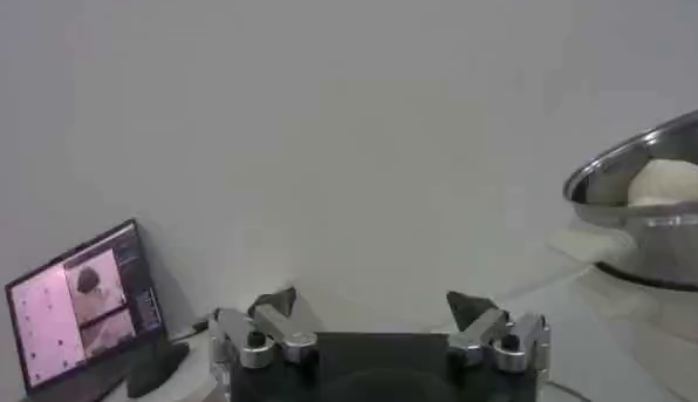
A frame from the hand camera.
Measure the straight-line distance from the point at (519, 122) to the point at (498, 16). (in centimetres)
roughly 17.6 centimeters
Measure the straight-line distance from the point at (14, 134) to the point at (392, 59). (in centimetres)
roughly 80.3 centimeters
Measure the straight-line distance from the point at (26, 216) to the point at (666, 175). (in centimetres)
roughly 113.8 centimeters
Measured from the camera, is the point at (498, 16) farther than the point at (26, 216)? True or false?
false
Depth reading at the point at (14, 134) in centimetres?
roughly 81.8 centimeters
What is the distance between the camera and the point at (519, 122) in centimetres?
roughly 65.0 centimeters
Guess how far the point at (60, 117) is from the lens. (in centimetres)
roughly 79.5 centimeters
How far away from the viewer does the point at (392, 59) sit in centimetres?
roughly 66.6 centimeters
